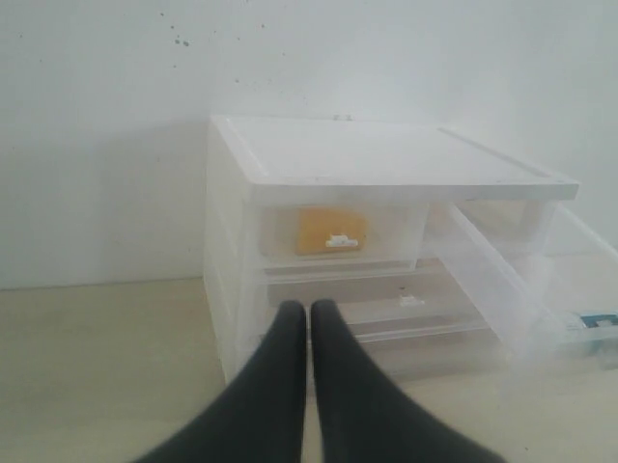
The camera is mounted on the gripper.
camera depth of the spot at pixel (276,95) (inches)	23.5
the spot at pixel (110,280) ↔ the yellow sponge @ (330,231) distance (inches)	13.6
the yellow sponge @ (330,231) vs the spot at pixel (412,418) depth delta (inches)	14.7
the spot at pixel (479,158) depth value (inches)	21.4
